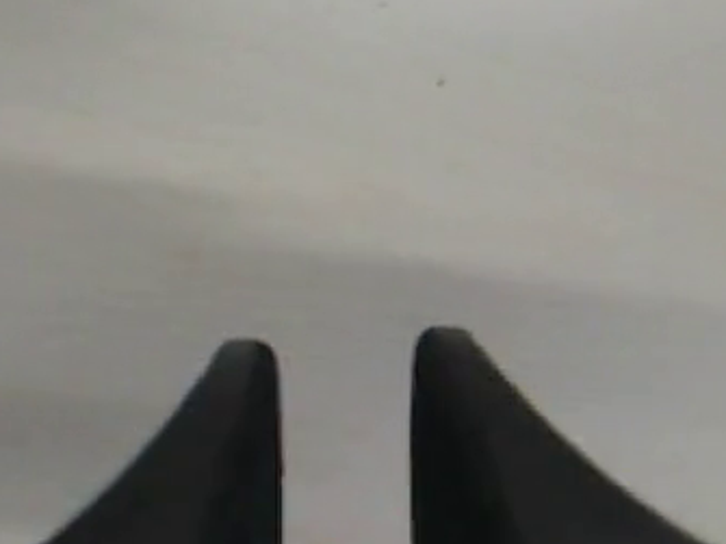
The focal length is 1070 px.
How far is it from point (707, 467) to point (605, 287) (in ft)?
0.160

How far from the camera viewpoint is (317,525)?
21.4cm

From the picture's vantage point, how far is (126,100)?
0.181m

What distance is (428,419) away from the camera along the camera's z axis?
0.339 feet

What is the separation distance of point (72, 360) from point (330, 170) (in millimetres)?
58

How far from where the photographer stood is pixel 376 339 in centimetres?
20.7

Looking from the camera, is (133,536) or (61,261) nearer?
(133,536)

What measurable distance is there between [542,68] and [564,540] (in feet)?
0.451

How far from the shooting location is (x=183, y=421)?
0.315 feet

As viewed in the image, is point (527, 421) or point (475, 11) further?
point (475, 11)

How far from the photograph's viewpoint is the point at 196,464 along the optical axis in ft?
0.289

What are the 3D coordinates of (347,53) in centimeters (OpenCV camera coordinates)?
(-0.3, -3.9, 18.9)

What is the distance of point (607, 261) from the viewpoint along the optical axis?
0.216m

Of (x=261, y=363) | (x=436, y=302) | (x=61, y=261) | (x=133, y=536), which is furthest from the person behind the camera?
(x=436, y=302)

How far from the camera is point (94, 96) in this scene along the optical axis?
17.9 cm

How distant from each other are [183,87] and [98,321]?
45 mm

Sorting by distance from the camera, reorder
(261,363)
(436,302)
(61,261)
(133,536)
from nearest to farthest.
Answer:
1. (133,536)
2. (261,363)
3. (61,261)
4. (436,302)

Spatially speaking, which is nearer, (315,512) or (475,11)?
(475,11)

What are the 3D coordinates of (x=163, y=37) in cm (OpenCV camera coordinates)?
(-3.4, -4.0, 18.0)

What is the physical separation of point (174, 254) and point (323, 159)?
0.032 metres

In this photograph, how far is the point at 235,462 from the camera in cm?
8.9

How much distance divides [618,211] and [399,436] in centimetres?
6.2

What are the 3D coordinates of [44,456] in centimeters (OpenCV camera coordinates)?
(-5.8, 3.3, 19.6)
